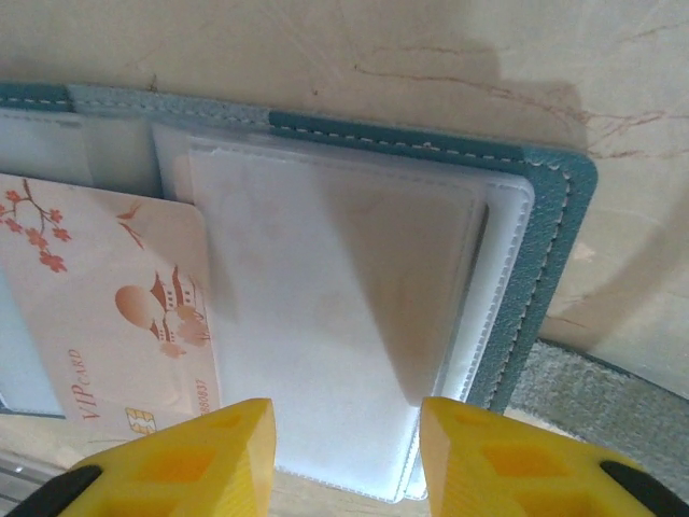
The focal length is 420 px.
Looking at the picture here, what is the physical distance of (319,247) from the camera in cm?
8.0

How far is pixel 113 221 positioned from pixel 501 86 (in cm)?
7.8

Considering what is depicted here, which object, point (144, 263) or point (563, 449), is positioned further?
point (144, 263)

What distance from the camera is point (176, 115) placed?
0.267 feet

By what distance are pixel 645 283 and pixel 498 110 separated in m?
0.044

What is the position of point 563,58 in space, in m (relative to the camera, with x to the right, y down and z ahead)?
(0.035, -0.031, 0.065)

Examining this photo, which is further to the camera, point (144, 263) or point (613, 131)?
point (144, 263)

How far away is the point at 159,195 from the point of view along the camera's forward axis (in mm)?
84

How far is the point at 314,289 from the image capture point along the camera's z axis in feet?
0.278

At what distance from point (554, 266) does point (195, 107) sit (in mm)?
76

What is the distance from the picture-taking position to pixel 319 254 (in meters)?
0.081

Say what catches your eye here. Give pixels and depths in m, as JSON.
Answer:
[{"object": "grey strip", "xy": [608, 399], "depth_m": 0.095}]

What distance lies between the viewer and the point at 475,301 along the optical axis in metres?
0.084

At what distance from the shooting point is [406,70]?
71 millimetres

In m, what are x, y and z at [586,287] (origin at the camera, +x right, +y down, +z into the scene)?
(0.049, 0.005, 0.083)

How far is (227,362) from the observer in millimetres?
102
